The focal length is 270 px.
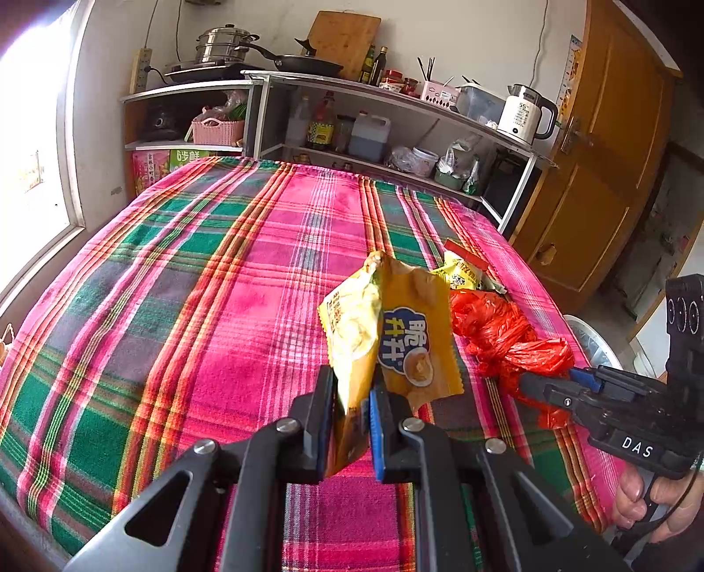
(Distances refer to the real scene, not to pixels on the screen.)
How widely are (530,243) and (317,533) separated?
133.2cm

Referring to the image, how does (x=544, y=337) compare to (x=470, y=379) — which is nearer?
(x=470, y=379)

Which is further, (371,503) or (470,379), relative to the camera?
(470,379)

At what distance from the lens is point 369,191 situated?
42.2cm

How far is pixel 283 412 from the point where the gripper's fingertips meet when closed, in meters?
0.042

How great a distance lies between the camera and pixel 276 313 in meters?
0.185

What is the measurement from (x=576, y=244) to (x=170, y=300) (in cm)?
154.2

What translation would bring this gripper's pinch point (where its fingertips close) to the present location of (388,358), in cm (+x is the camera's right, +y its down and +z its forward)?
(2.1, -0.5, 0.8)

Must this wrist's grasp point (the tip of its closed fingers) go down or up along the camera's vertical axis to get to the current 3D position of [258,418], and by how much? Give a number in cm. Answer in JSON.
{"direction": "down", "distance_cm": 2.6}

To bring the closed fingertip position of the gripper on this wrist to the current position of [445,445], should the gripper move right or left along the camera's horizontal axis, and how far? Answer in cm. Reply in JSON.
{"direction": "right", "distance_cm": 2.9}

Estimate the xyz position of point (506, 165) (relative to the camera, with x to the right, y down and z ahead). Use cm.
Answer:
(80.6, -70.1, 107.9)

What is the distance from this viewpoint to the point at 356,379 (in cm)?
10.4

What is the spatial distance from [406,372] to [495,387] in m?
0.093

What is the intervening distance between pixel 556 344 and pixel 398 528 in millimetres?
138

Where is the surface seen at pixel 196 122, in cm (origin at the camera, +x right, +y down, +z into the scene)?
(-58.4, -69.2, 74.3)

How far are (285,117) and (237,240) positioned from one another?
109.3cm

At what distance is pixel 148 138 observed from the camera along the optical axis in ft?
2.694

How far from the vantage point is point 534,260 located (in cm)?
108.3

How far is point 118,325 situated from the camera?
0.138 meters

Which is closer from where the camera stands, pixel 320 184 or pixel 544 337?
pixel 544 337

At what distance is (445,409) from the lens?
0.512 ft

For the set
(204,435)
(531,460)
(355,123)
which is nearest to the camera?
(204,435)

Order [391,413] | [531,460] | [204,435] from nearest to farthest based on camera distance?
[391,413]
[204,435]
[531,460]

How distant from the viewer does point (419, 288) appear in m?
0.162

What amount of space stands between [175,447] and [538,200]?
4.273 ft

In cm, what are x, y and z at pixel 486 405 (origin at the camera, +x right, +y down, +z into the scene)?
(9.7, 7.3, 16.3)

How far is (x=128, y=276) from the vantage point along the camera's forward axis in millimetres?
171
